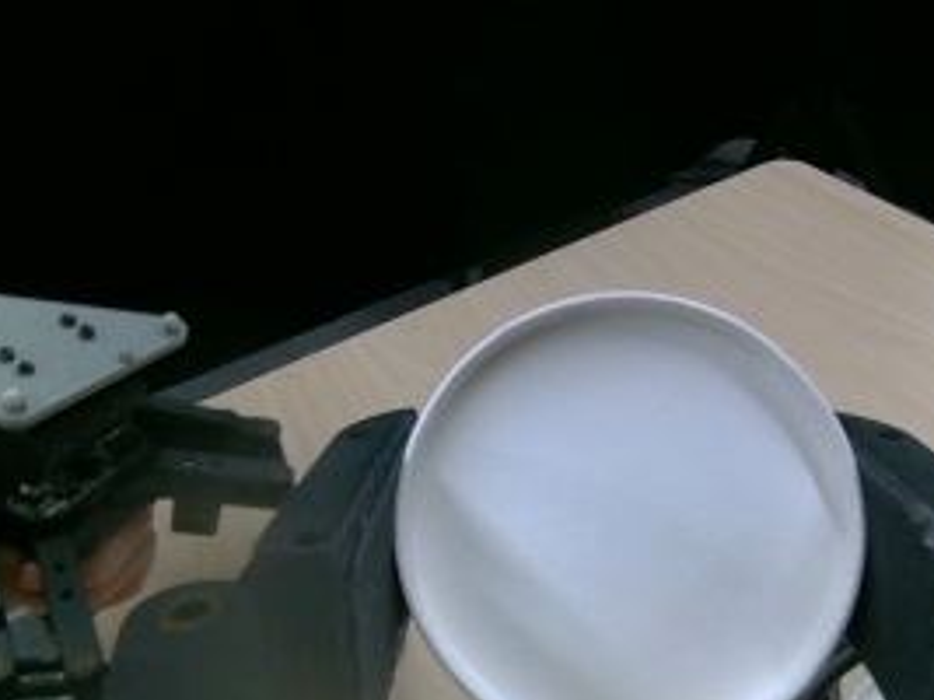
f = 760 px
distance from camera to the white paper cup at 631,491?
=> 85 mm
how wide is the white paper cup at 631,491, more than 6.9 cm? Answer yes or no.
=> no
